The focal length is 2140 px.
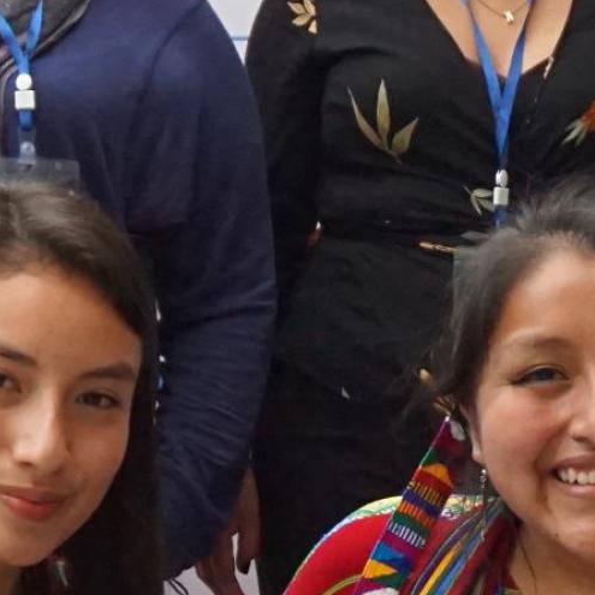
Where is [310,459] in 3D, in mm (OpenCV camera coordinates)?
(16, 197, 2591)

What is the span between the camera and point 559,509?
1.81 metres

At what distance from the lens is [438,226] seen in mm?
2546

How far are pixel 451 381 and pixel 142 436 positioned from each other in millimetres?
278

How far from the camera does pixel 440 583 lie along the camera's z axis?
188 centimetres

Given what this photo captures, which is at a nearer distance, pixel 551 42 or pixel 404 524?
pixel 404 524

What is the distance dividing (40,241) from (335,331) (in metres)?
0.84

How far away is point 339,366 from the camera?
2.56m

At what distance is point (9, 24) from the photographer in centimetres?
226

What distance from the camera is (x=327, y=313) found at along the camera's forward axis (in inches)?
102

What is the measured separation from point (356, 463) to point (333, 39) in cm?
51

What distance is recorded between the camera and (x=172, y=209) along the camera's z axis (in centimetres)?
232

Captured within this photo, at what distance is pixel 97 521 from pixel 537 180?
0.85 m

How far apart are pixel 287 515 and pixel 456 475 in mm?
649

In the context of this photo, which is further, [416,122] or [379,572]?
[416,122]

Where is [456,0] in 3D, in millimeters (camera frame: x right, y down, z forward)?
(192, -359, 2599)

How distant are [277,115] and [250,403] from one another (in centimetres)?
45

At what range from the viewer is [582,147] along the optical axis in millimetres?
2535

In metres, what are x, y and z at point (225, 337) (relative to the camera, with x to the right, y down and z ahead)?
(-0.08, 0.04, 2.36)

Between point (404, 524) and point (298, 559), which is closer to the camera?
point (404, 524)

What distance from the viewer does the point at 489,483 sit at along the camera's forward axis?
195 cm
